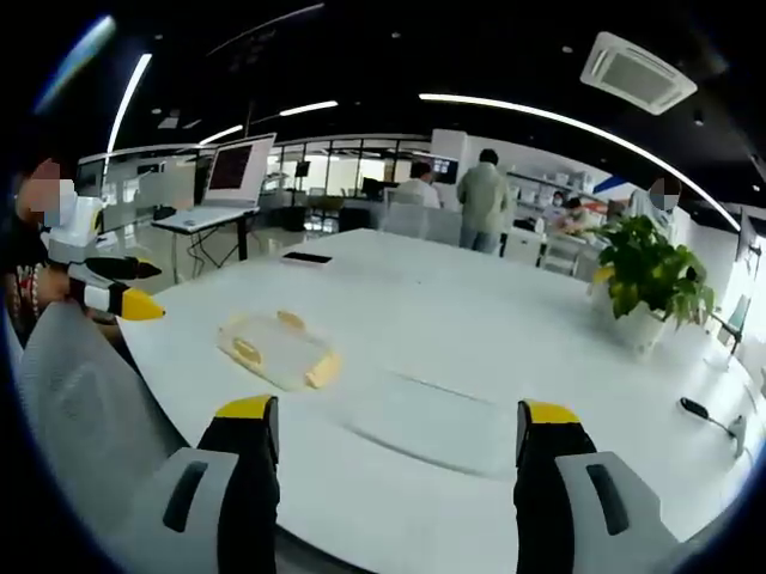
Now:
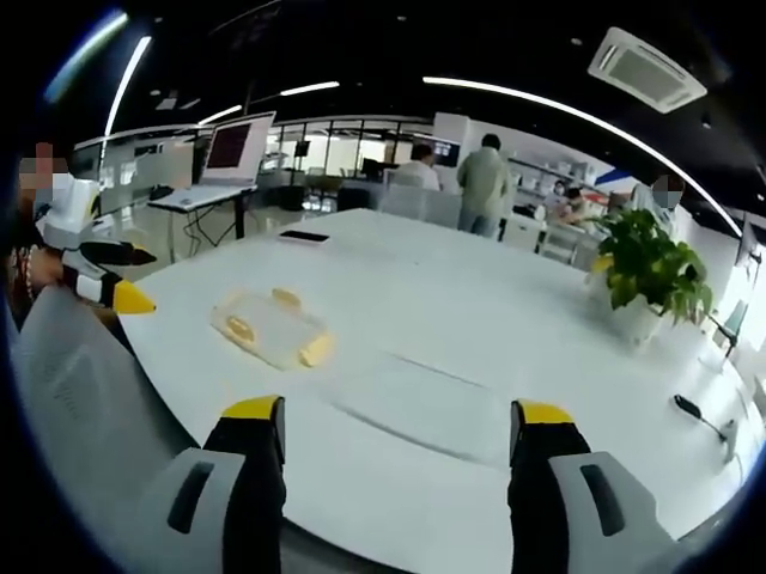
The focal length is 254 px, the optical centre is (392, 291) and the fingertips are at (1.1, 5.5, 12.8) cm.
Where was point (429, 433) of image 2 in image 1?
[434, 449]
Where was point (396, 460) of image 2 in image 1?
[402, 477]
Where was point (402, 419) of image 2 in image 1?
[408, 436]
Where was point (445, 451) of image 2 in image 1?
[450, 466]
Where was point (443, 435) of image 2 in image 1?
[448, 451]
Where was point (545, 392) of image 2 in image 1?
[550, 397]
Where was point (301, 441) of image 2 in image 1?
[307, 460]
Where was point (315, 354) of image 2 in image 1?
[321, 376]
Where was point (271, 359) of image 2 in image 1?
[277, 380]
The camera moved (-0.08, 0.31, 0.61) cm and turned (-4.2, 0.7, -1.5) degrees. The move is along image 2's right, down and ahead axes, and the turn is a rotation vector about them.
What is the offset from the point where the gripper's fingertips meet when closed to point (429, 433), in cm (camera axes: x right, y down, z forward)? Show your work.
In image 1: (434, 449)
Lens distortion: too large to triangulate
Depth ~ 22.1 cm
Right of the camera ~ 3.6 cm
Down from the camera ~ 14.1 cm
From the fingertips = (right, down, depth) - fingertips = (3.6, 14.1, 22.1) - (1.1, 5.5, 12.8) = (2.5, 8.6, 9.3) cm
Between the fingers? no
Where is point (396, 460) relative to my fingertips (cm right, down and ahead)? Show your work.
In image 1: (402, 477)
Lens distortion: too large to triangulate
Depth ~ 19.0 cm
Right of the camera ~ 0.4 cm
Down from the camera ~ 15.2 cm
From the fingertips = (right, down, depth) - fingertips = (0.4, 15.2, 19.0) - (1.1, 5.5, 12.8) = (-0.7, 9.7, 6.2) cm
Between the fingers? no
